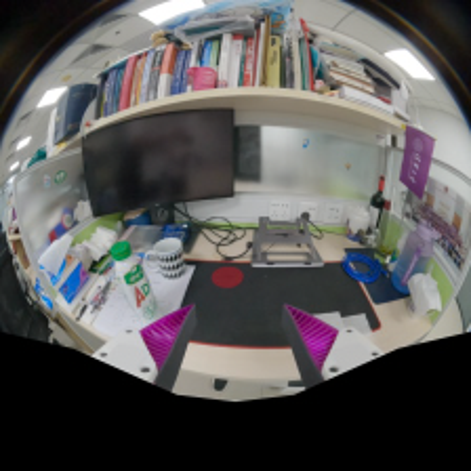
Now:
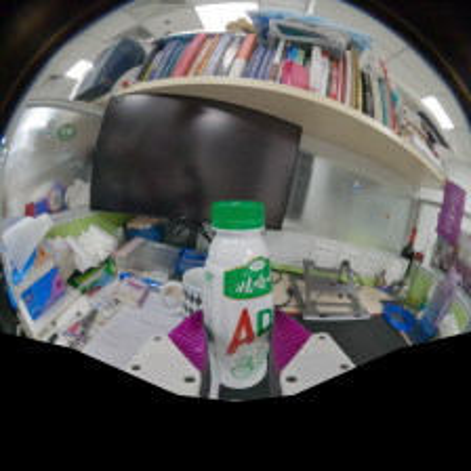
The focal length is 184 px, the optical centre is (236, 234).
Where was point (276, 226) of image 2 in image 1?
[228, 194]
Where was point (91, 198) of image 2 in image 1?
[92, 209]
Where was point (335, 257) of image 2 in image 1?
[294, 210]
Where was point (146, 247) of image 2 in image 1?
[138, 231]
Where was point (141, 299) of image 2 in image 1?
[137, 267]
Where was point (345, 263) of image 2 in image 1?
[305, 215]
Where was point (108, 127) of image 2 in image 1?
[87, 158]
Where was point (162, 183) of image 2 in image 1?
[136, 185]
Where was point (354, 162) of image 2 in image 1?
[298, 123]
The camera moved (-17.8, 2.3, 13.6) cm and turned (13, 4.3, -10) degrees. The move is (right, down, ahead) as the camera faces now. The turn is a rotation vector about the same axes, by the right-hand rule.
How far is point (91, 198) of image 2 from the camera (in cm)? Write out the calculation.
Match in image 1: (92, 209)
Lens distortion: too large to triangulate
Estimated depth ~ 37.1 cm
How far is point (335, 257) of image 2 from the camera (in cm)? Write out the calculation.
Match in image 1: (294, 210)
Lens distortion: too large to triangulate
Estimated depth ~ 58.9 cm
